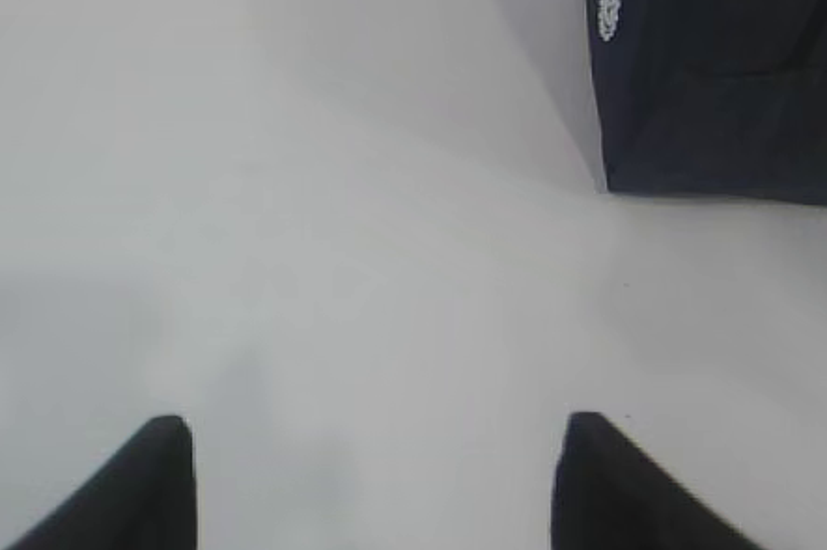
Quick one: lateral offset from the jaws to the lunch bag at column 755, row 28?
153 mm to the right

Distance from the jaw tips to the lunch bag along the approach axis?
267 mm

Which direction, up or down in its own view, must the hand go to point right at the lunch bag?
up

